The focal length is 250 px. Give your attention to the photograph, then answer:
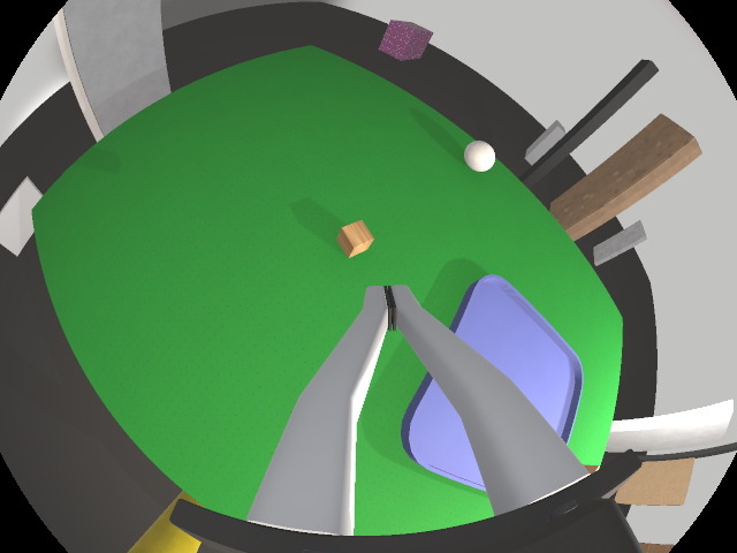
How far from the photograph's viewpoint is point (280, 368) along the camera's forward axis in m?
0.207

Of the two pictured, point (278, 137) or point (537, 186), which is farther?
point (537, 186)

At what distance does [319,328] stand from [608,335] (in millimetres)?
654

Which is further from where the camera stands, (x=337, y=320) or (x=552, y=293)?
(x=552, y=293)

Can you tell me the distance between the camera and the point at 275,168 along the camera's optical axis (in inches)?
11.03

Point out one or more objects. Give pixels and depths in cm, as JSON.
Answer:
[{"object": "tray", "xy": [516, 355], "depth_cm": 28.7}, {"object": "block", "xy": [355, 239], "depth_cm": 24.8}, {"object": "ball", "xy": [479, 156], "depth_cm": 36.3}]

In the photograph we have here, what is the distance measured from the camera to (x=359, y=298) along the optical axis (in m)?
0.254

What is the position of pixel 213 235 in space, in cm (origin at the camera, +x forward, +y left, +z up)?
(22.8, 16.1, 4.3)

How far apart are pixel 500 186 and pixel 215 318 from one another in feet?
1.631

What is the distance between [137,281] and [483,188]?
511mm

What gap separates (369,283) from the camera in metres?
0.263

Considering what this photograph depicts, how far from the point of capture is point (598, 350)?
36.9 cm

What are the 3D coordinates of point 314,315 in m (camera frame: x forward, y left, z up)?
(0.234, 0.051, -0.036)

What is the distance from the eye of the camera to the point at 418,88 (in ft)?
5.980

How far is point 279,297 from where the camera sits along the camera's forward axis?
0.752 feet

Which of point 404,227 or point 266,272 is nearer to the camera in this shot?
point 266,272

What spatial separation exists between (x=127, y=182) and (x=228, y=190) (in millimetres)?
162

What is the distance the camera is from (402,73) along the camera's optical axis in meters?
1.884
